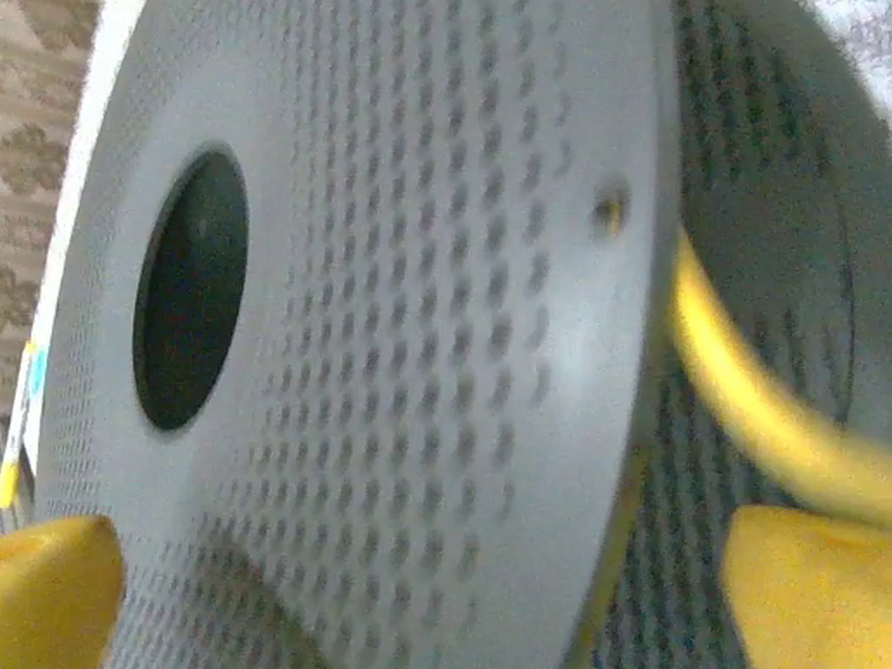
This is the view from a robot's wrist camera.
How do I reposition the tool tip sideways and up or down so it's aimed at the grey spool at (794, 201) (cm)? Reply in plain English.

For a straight-on approach to the grey spool at (794, 201), shift the end effector 5.6cm to the right and 4.1cm up.

Are the gripper and the perforated flange at (424, 59) aligned to within 3cm? Return a boolean.

false

What is the remaining forward travel for the fingers to reach the grey spool at (794, 201) (cm)? Reply in plain English.

Looking down the gripper's axis, the fingertips are behind the grey spool at (794, 201) by 2.8cm.

